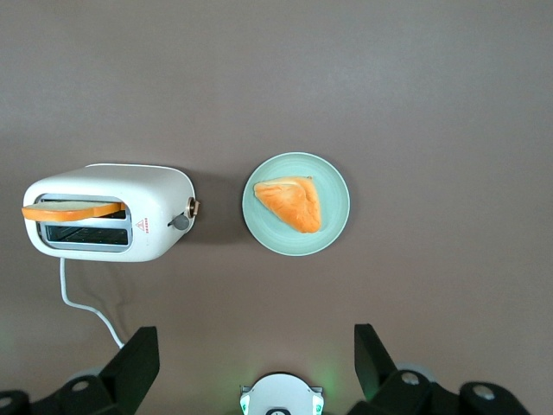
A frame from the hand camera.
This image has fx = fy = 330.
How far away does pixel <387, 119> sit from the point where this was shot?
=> About 597 millimeters
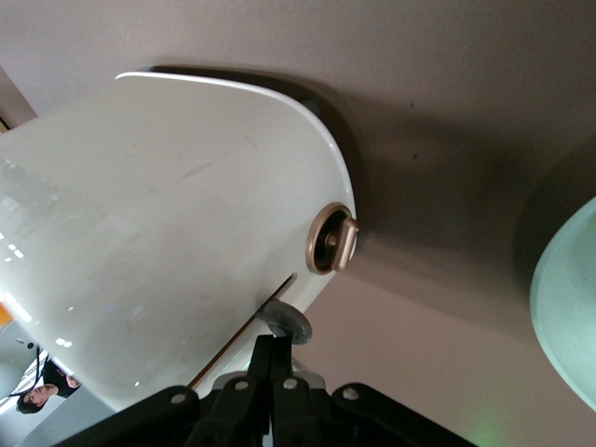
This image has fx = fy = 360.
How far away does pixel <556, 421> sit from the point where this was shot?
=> About 241 millimeters
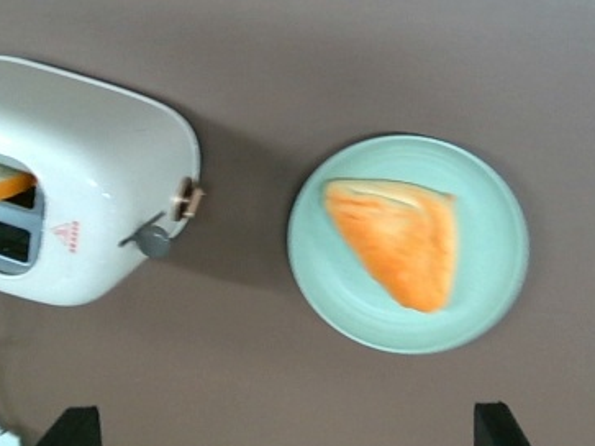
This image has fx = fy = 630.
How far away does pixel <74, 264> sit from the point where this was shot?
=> About 441 millimeters
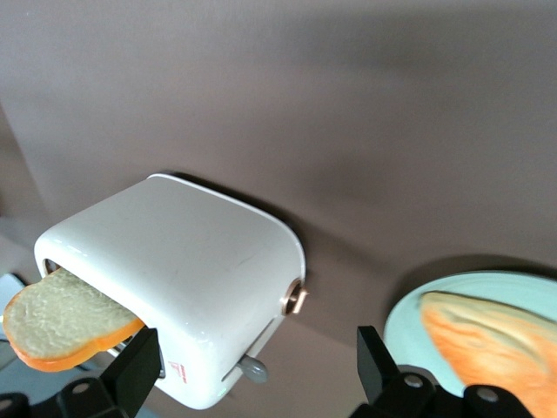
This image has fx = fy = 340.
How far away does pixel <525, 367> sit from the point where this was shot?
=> About 245 millimeters
